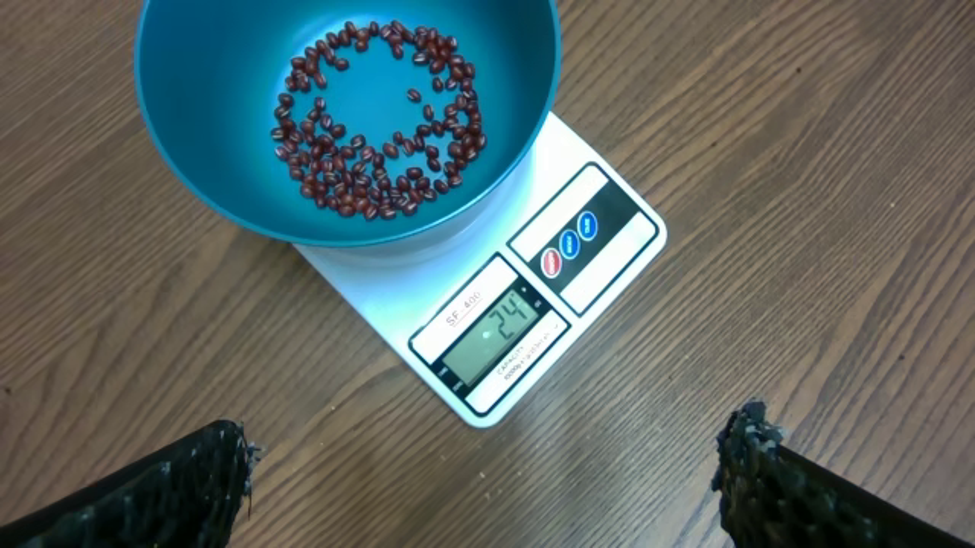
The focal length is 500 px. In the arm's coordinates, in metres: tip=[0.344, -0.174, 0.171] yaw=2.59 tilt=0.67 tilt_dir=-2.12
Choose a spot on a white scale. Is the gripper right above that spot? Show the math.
White scale: pixel (485, 291)
Going straight down, the gripper lands at: (486, 407)
Error right in the picture ≈ -0.002 m
Error up in the picture ≈ 0.059 m
Picture right, in the arm's axes = (cos(yaw), sin(yaw)) = (cos(2.59), sin(2.59)) = (-0.852, 0.524)
Picture up, in the arm's axes = (-sin(yaw), cos(yaw)) = (-0.524, -0.852)
Move = error right × picture right + error up × picture up = -0.002 × (-0.852, 0.524) + 0.059 × (-0.524, -0.852) = (-0.029, -0.051) m
Goal = tip + move = (0.344, -0.174) + (-0.029, -0.051) = (0.315, -0.225) m
Distance to move = √((-0.029)² + (-0.051)²) = 0.059 m
Lined up (within 0.02 m)? 0.059 ≥ 0.02, so no
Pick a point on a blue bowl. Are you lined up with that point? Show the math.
Blue bowl: pixel (218, 46)
Going straight down, the gripper lands at: (486, 407)
Error right in the picture ≈ -0.128 m
Error up in the picture ≈ 0.164 m
Picture right, in the arm's axes = (cos(yaw), sin(yaw)) = (cos(2.59), sin(2.59)) = (-0.852, 0.524)
Picture up, in the arm's axes = (-sin(yaw), cos(yaw)) = (-0.524, -0.852)
Move = error right × picture right + error up × picture up = -0.128 × (-0.852, 0.524) + 0.164 × (-0.524, -0.852) = (0.023, -0.207) m
Goal = tip + move = (0.344, -0.174) + (0.023, -0.207) = (0.367, -0.381) m
Distance to move = √(0.023² + (-0.207)²) = 0.208 m
Lined up (within 0.02 m)? 0.208 ≥ 0.02, so no
